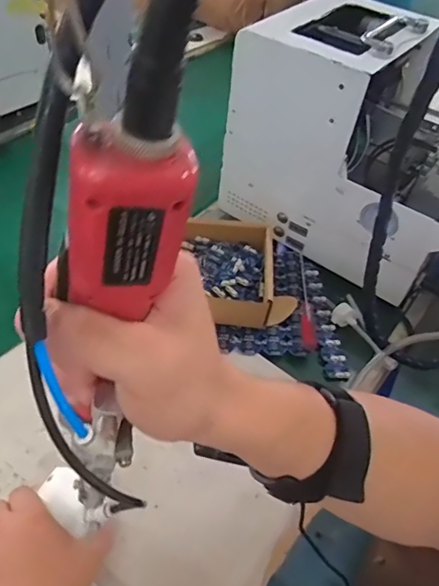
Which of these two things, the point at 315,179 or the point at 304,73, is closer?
the point at 304,73

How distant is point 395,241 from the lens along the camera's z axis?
585 mm

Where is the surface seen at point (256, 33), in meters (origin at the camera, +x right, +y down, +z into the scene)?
(0.041, -0.289, 0.527)

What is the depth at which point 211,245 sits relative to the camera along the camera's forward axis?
0.648m

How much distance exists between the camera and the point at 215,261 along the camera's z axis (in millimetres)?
625

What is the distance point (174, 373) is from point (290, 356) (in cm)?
39.7

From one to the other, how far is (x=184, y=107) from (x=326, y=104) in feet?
2.794

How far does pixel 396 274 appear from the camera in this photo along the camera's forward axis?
0.613 m

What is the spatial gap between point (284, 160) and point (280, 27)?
0.499 ft

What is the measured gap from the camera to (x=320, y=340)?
1.969 ft

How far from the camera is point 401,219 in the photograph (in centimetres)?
56.0

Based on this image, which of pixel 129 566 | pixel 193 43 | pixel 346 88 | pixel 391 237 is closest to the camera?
pixel 129 566

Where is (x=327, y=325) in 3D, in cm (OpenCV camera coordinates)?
(13.5, 3.9, 61.4)

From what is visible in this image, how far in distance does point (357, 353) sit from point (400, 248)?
0.446ft

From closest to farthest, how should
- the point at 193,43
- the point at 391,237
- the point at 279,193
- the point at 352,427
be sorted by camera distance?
the point at 352,427
the point at 391,237
the point at 279,193
the point at 193,43

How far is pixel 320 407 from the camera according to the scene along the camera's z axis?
0.275 meters

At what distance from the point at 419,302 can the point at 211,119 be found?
0.850 metres

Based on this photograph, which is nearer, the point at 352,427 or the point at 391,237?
the point at 352,427

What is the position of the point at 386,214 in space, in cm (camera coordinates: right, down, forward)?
(13.8, -6.5, 40.2)

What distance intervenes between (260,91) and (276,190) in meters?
0.132

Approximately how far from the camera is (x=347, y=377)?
0.571 m

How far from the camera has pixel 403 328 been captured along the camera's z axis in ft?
2.061
